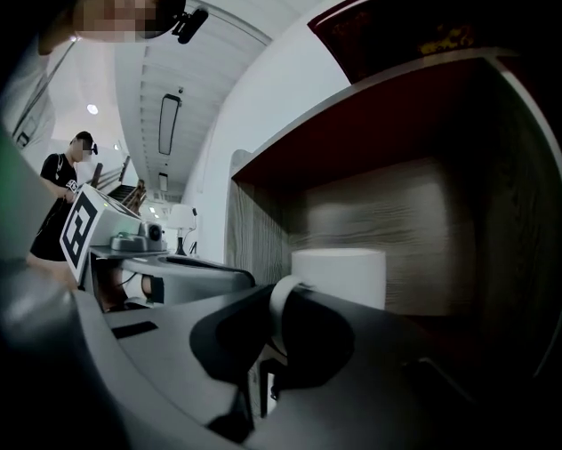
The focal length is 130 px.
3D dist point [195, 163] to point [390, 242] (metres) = 2.8
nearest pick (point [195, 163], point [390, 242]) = point [390, 242]
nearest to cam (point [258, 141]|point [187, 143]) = point [258, 141]
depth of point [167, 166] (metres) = 2.5
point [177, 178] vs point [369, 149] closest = point [369, 149]
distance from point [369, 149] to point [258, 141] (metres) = 0.4
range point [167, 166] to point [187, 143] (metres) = 1.2
